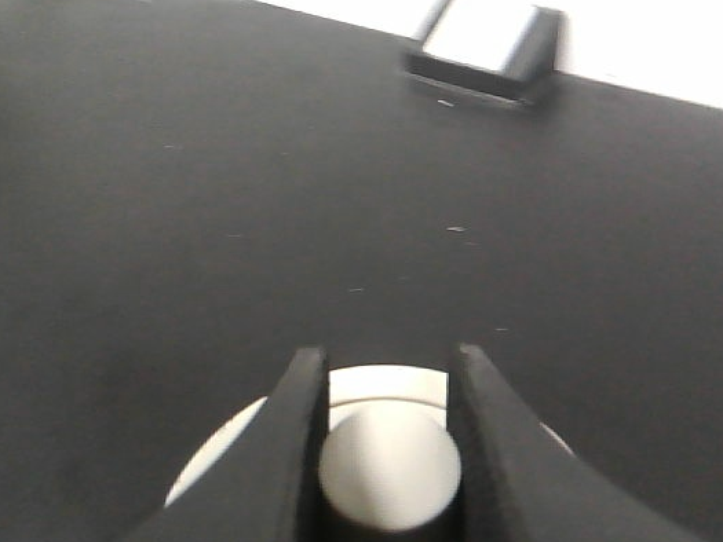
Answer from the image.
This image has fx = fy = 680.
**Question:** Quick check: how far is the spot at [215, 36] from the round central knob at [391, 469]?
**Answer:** 34 inches

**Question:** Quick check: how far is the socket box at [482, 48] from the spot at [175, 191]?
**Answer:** 13 inches

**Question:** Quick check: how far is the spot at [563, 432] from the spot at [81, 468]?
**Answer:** 10 inches

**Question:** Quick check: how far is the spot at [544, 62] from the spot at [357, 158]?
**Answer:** 9 inches

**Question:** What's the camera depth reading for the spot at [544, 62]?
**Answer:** 27 inches

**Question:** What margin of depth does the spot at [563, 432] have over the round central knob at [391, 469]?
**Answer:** 11 inches

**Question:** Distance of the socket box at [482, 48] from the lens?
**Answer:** 27 inches

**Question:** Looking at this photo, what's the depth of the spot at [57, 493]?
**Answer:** 15 inches

